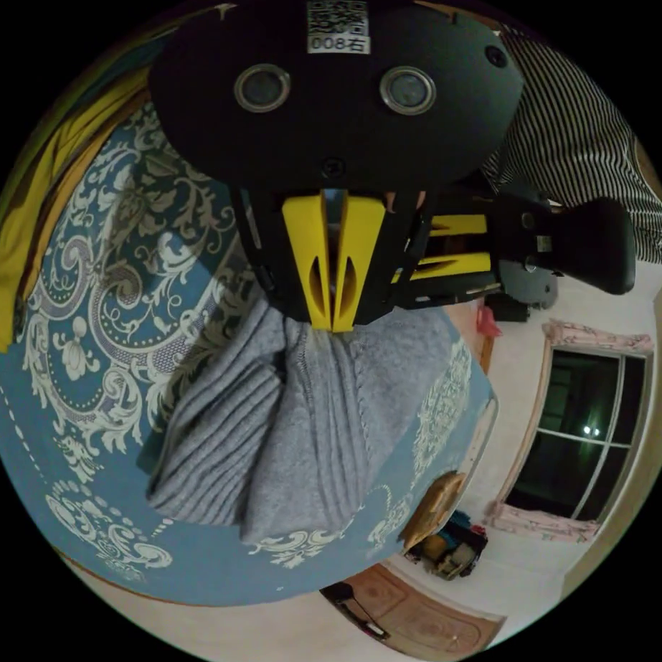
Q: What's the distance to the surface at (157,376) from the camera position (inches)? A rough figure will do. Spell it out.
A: six inches
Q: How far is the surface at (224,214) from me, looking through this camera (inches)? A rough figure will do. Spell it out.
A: six inches
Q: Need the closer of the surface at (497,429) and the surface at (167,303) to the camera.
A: the surface at (167,303)
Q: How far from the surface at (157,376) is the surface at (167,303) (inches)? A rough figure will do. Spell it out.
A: three inches
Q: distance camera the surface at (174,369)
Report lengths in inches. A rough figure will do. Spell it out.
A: six inches
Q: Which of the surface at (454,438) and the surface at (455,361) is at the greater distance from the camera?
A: the surface at (454,438)
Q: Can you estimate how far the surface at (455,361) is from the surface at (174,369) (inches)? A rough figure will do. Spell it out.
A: twenty-four inches
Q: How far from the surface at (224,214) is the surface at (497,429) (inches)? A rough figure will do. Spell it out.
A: one hundred thirty-one inches
